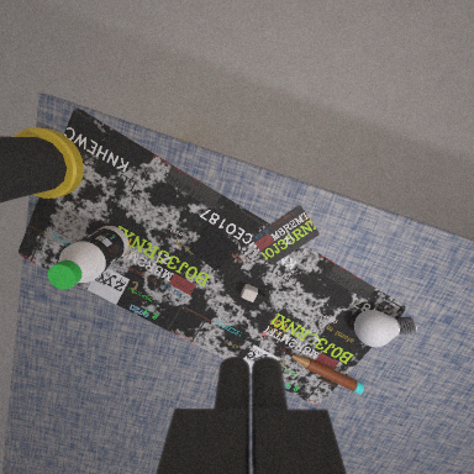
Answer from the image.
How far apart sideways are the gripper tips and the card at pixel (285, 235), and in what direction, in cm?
Approximately 5.1 centimeters to the right.
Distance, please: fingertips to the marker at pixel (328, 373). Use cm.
Estimated at 41.6 centimeters.
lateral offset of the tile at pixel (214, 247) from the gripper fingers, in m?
Roughly 0.053 meters to the left.
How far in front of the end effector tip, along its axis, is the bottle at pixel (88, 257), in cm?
I'd say 21.3 centimeters.
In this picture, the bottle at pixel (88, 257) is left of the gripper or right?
Looks like left.
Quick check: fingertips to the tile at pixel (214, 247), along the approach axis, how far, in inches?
Estimated 11.9 inches.
